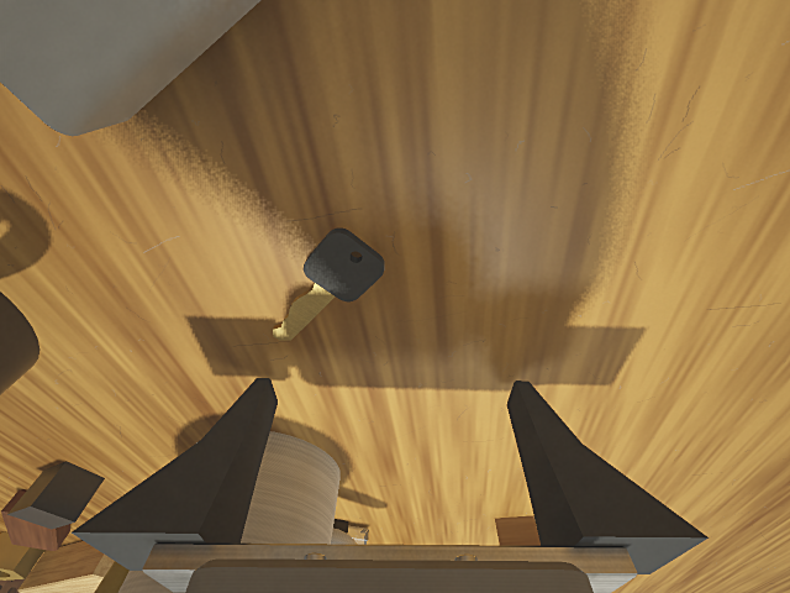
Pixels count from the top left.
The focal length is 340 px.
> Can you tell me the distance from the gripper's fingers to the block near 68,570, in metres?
0.315 m
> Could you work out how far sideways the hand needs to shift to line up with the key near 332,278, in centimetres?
1.9 cm left
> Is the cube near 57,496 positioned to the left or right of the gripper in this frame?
left
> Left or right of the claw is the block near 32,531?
left
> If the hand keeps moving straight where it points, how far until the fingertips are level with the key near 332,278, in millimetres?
5 mm
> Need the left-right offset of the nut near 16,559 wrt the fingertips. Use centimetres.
28.7 cm left
